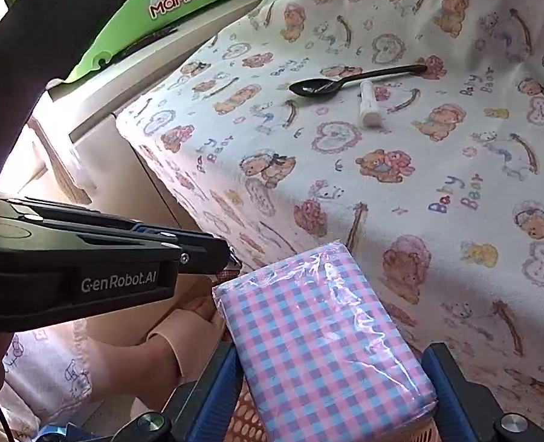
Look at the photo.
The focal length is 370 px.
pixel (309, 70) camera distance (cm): 31.6
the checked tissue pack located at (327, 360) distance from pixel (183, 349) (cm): 52.0
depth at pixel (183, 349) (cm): 56.7
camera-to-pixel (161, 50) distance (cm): 42.9
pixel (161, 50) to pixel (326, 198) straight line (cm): 35.5
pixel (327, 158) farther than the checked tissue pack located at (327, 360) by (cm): 12.3
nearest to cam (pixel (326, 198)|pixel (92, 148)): pixel (326, 198)
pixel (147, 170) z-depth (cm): 49.6
